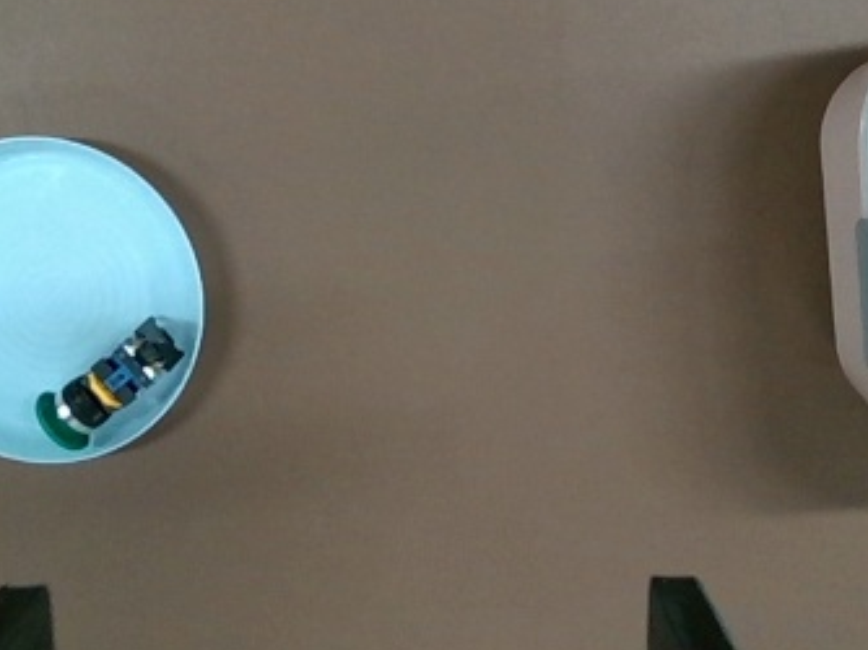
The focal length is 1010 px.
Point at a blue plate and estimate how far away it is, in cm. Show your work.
Pixel: (29, 253)
Edges: (41, 139), (41, 461)
Size in the image = 461 - 139 = 322 px
Physical size ~ 18.2 cm
Distance from the camera = focal length * physical size / size in the image = 1010 * 18.2 / 322 = 57.1 cm
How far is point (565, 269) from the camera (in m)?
0.56
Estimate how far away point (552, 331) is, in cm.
56.2
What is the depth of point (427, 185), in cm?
55.6
